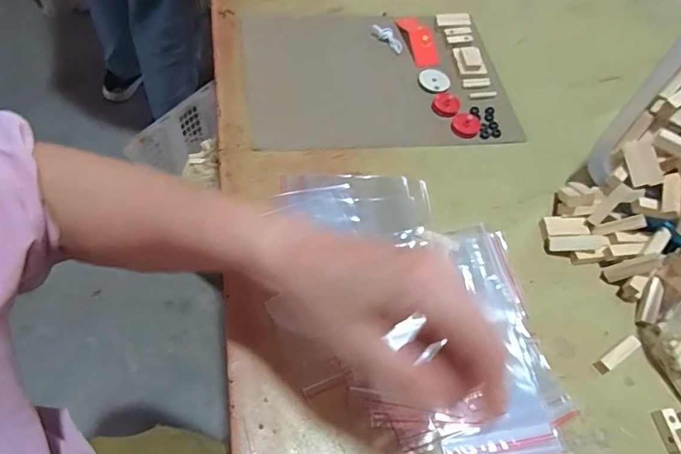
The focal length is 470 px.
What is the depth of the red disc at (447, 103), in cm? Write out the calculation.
Edge pixels: (431, 105), (460, 105)
Real size ~ 3.2 cm
Size in the image = 460 - 431 = 29 px
Depth = focal length * real size / size in the image = 470 * 3.2 / 29 = 51.9 cm
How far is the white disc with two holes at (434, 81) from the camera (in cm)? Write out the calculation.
Edge pixels: (417, 81), (450, 81)
Real size ~ 3.7 cm
Size in the image = 450 - 417 = 33 px
Depth = focal length * real size / size in the image = 470 * 3.7 / 33 = 52.7 cm
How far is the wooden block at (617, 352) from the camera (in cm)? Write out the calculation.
Edge pixels: (597, 371), (638, 338)
Real size ~ 4.2 cm
Size in the image = sqrt((638 - 597)**2 + (371 - 338)**2) = 53 px
Depth = focal length * real size / size in the image = 470 * 4.2 / 53 = 37.2 cm
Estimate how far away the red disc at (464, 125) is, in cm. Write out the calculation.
Edge pixels: (450, 125), (481, 125)
Real size ~ 3.2 cm
Size in the image = 481 - 450 = 31 px
Depth = focal length * real size / size in the image = 470 * 3.2 / 31 = 48.5 cm
